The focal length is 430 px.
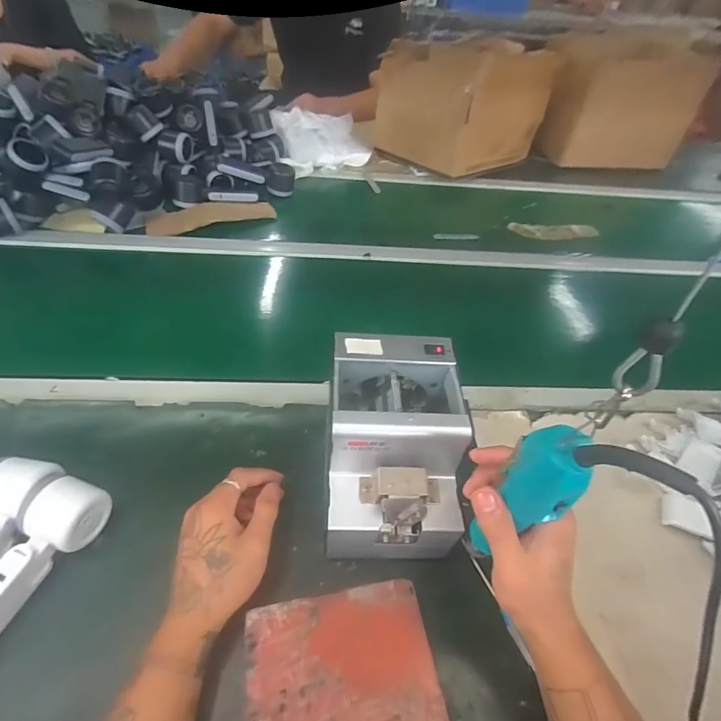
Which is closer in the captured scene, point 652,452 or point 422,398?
point 422,398

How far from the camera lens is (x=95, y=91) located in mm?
882

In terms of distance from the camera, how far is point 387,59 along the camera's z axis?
1.02 meters

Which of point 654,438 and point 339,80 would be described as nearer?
point 654,438

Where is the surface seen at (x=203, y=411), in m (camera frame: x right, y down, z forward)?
(-0.192, 0.063, 0.522)

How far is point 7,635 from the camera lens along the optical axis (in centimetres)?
36.1

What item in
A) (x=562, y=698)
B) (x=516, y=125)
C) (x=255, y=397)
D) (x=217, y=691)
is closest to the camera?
(x=562, y=698)

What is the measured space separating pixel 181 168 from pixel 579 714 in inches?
40.89

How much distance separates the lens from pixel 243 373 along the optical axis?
113.7 cm

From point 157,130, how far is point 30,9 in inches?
37.79

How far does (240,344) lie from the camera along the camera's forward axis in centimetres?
115.0

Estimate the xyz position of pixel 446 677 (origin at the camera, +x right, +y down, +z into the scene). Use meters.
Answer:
(0.074, 0.274, 0.367)

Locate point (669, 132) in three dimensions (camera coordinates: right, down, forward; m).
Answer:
(0.879, -0.649, 1.212)

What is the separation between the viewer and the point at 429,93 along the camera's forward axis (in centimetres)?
100.1

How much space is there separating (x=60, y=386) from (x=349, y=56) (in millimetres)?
1432

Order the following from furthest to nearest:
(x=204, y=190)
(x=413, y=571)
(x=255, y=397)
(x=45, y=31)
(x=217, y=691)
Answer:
(x=45, y=31)
(x=204, y=190)
(x=255, y=397)
(x=413, y=571)
(x=217, y=691)

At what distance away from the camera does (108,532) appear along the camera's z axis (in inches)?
16.86

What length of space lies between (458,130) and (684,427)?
785mm

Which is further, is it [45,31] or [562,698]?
[45,31]

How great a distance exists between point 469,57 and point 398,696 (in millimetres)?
1084

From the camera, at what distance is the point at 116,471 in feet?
1.52

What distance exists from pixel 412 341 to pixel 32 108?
2.878ft

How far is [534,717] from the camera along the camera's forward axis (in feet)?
1.16
